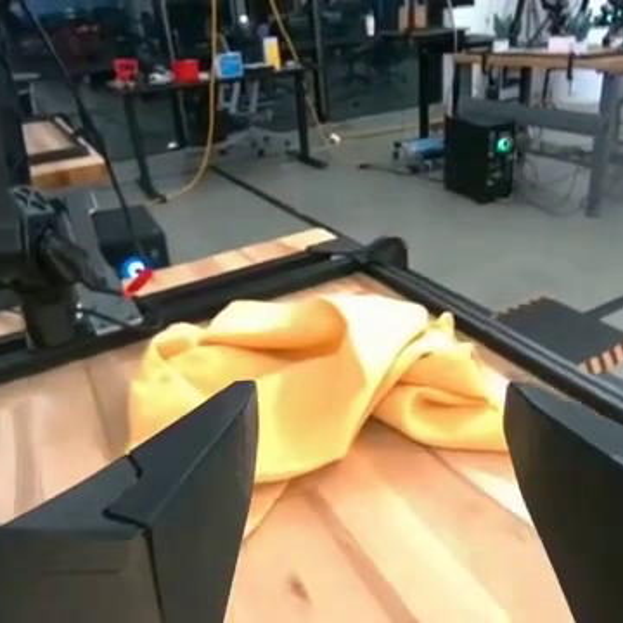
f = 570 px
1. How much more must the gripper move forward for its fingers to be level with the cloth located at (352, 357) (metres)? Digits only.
0.305
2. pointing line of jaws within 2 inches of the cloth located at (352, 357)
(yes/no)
no
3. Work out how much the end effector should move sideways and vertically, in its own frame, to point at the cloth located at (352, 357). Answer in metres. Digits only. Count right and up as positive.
[-0.004, -0.135]
